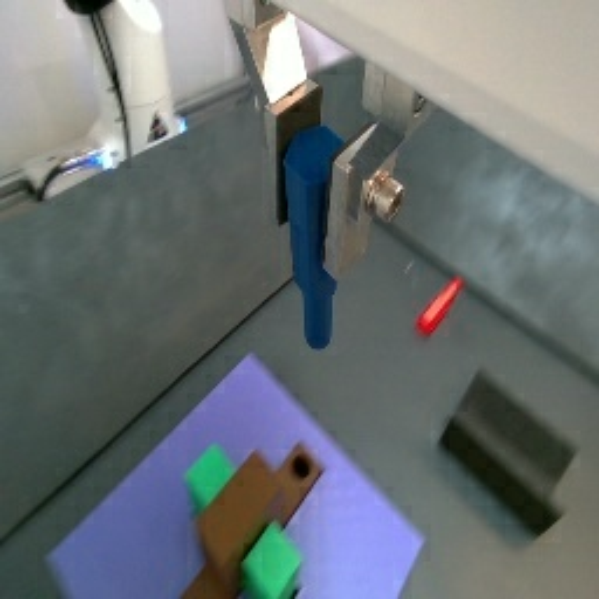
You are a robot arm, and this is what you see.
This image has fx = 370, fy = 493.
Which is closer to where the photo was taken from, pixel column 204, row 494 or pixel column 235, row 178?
pixel column 204, row 494
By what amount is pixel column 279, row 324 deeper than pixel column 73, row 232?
13.6 cm
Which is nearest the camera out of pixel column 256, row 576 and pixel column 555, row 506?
pixel column 256, row 576
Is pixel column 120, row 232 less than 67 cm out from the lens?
yes
